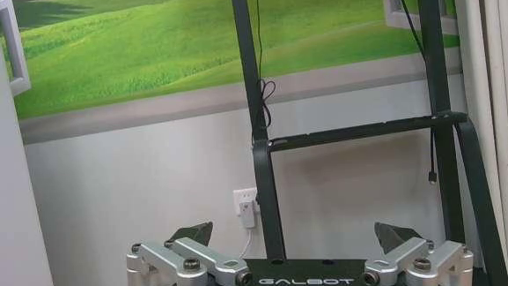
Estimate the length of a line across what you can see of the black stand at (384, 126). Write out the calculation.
Actual size ≈ 53.0 cm
Endpoints: (253, 146), (465, 115)
Size in pixels = √((465 - 253)² + (146 - 115)²) = 214 px
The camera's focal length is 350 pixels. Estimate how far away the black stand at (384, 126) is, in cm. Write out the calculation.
Distance = focal length · actual size / size in pixels = 350 · 53.0 / 214 = 86.7 cm
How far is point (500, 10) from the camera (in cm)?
91.6
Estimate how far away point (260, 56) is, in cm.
109.7
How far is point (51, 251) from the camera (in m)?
1.187
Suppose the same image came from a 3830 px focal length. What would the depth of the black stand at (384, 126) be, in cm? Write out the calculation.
Distance = focal length · actual size / size in pixels = 3830 · 53.0 / 214 = 948.6 cm
